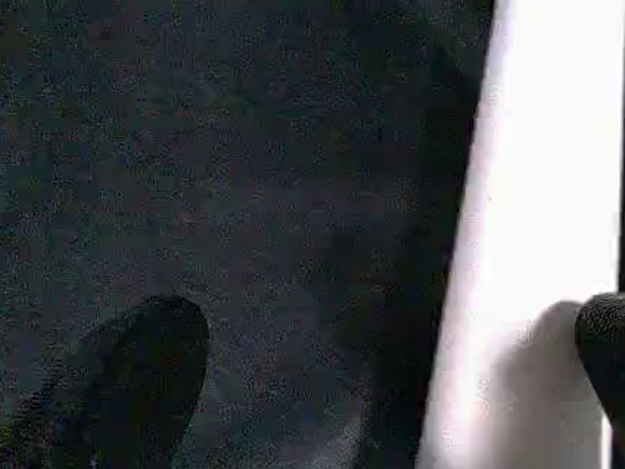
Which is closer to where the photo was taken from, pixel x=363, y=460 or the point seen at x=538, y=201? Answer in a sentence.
Of the point seen at x=538, y=201 and pixel x=363, y=460, the one nearer the lens is the point seen at x=538, y=201.
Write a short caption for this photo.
Gripper fingers near a long white object
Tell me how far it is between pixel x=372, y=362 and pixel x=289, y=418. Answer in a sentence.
The actual distance between pixel x=372, y=362 and pixel x=289, y=418 is close to 29 mm.
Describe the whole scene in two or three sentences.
A long, pale, straight-edged object runs up the right side of the view, brightly lit against a dark, grainy background. Two dark, rounded gripper fingertips reach in from the lower left and the right edge, and the right one casts a soft shadow on the pale object.
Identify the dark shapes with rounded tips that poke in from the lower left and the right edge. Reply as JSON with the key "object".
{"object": "gripper fingers"}
